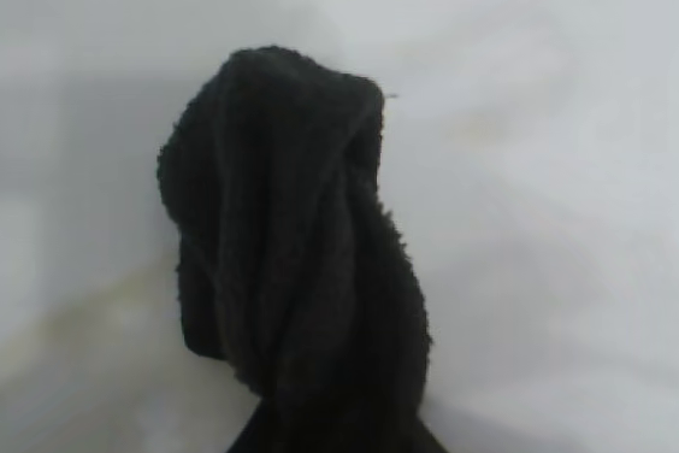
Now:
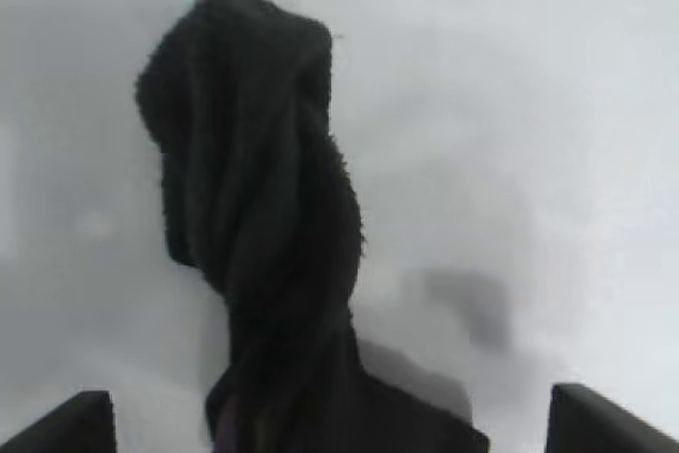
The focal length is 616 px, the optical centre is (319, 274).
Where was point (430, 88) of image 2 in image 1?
[512, 198]
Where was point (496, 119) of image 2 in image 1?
[591, 234]
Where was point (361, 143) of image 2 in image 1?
[432, 259]
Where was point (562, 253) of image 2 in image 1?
out of view
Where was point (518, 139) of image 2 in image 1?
[618, 257]
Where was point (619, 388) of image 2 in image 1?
out of view
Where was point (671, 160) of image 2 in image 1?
out of view
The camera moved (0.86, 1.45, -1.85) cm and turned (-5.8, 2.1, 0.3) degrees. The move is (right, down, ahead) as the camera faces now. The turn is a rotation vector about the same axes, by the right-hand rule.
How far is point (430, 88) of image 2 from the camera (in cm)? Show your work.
Same point in image 1: (512, 198)
Lens distortion: small
With the camera's turn undone = (512, 198) rotated by (5.8, -2.1, -0.3) degrees = (490, 134)
Disparity in x = 490 − 430 = 60 px
Pixels from centre = 490 − 319 = 171 px
Depth = (focal length × move right − pixels from centre × move ahead) ÷ disparity = (616 × 0.86 − 171 × (-1.85)) ÷ 60 = (529.76 − (-316.35)) ÷ 60 = 846.11 ÷ 60 = 14.1 cm
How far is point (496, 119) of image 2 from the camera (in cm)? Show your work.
Same point in image 1: (591, 234)
Lens distortion: small
With the camera's turn undone = (591, 234) rotated by (5.8, -2.1, -0.3) degrees = (567, 170)
Disparity in x = 567 − 496 = 71 px
Pixels from centre = 567 − 319 = 248 px
Depth = (focal length × move right − pixels from centre × move ahead) ÷ disparity = (616 × 0.86 − 248 × (-1.85)) ÷ 71 = (529.76 − (-458.8)) ÷ 71 = 988.56 ÷ 71 = 13.9 cm
